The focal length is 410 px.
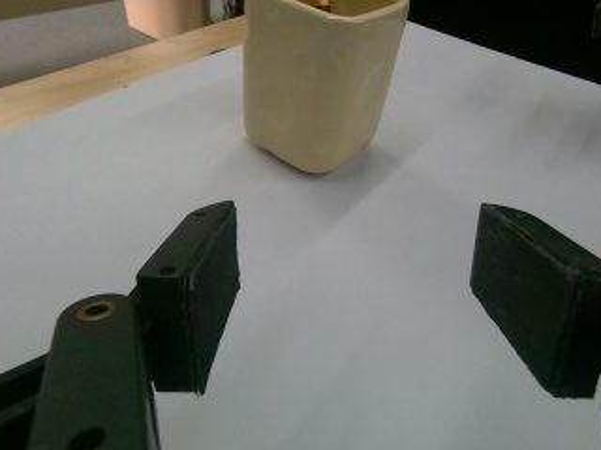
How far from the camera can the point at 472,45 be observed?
520mm

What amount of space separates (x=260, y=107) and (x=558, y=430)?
244mm

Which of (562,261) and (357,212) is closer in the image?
(562,261)

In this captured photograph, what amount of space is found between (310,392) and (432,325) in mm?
75

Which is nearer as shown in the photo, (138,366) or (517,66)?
(138,366)

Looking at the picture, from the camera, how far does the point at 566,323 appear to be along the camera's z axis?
2.76 inches

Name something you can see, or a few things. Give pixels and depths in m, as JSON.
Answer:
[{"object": "cup", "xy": [322, 79], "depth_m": 0.234}]

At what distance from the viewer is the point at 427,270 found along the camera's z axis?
23.8 centimetres

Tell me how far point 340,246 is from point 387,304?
46 mm

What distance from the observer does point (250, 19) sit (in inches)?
9.48

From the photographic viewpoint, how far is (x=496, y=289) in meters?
0.092

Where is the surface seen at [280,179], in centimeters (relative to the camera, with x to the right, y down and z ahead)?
(-1.3, -3.2, 28.4)

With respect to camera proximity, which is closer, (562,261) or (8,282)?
(562,261)

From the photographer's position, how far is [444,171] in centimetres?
31.2

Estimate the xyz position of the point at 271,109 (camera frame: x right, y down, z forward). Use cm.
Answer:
(-1.9, -7.6, 26.9)

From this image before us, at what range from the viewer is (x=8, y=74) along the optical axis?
163.3 cm

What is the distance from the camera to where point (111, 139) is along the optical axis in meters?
0.298

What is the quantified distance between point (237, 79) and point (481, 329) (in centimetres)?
30.4
